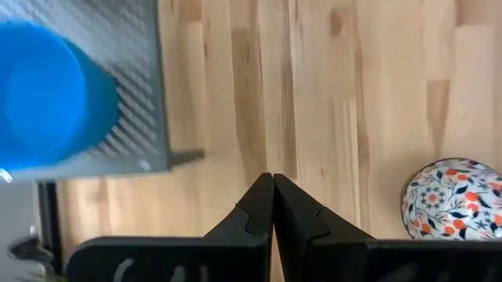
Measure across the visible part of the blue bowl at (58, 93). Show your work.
Physical span ≈ 10.3 cm
Edges: (59, 36), (59, 161)
Span in pixels = 161 - 36 = 125 px
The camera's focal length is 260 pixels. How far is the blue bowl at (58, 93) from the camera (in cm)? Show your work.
Depth = focal length · physical span / span in pixels = 260 · 10.3 / 125 = 21.4 cm
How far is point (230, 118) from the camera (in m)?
0.391
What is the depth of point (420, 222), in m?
0.334
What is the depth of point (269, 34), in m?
0.380
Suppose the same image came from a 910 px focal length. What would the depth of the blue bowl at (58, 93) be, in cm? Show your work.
Depth = focal length · physical span / span in pixels = 910 · 10.3 / 125 = 75.0 cm
